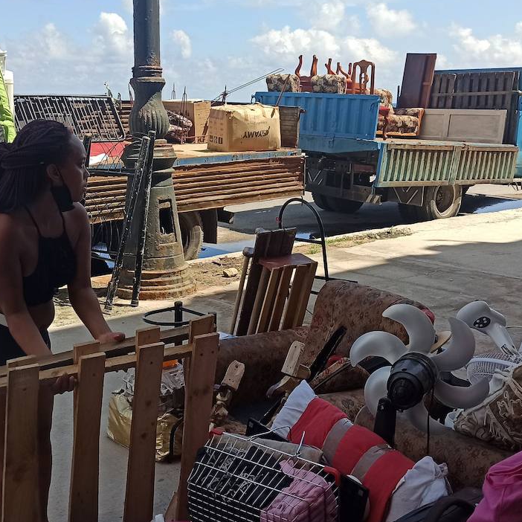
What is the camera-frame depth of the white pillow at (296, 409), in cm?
361.1
